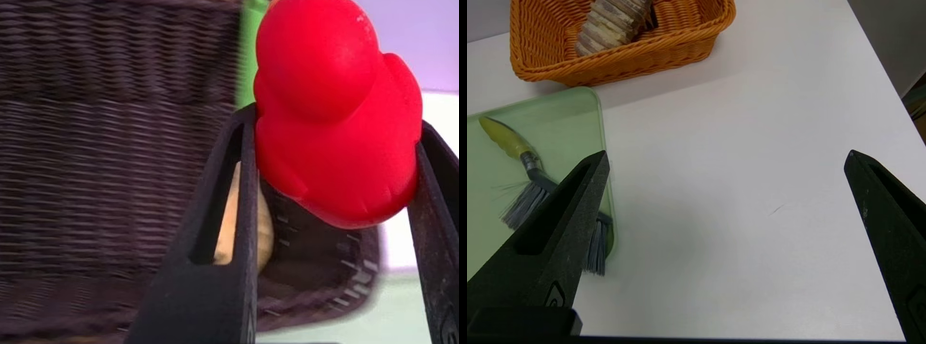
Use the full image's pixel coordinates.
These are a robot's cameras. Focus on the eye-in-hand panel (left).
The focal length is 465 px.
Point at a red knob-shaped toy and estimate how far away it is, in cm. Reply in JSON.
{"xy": [333, 106], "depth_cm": 9.5}
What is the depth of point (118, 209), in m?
0.310
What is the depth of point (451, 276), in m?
0.076
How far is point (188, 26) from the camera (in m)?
0.297
